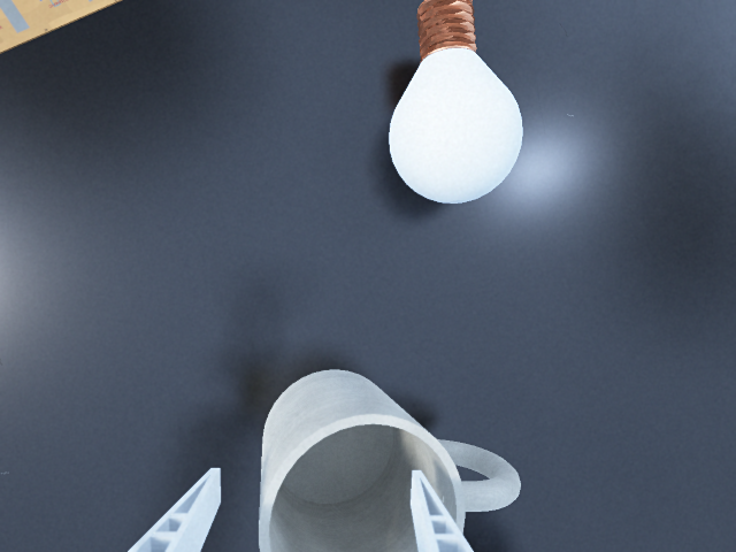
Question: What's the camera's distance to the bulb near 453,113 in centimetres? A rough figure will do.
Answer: about 17 centimetres

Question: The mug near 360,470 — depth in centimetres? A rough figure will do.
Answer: about 21 centimetres

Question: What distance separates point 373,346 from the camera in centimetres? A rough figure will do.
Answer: about 22 centimetres

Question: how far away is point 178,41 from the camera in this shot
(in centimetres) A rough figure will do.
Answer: about 20 centimetres

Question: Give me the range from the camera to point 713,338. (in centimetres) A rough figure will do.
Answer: about 27 centimetres

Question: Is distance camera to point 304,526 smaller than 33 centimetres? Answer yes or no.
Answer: yes

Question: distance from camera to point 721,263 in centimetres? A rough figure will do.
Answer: about 27 centimetres

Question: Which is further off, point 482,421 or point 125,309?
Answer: point 482,421

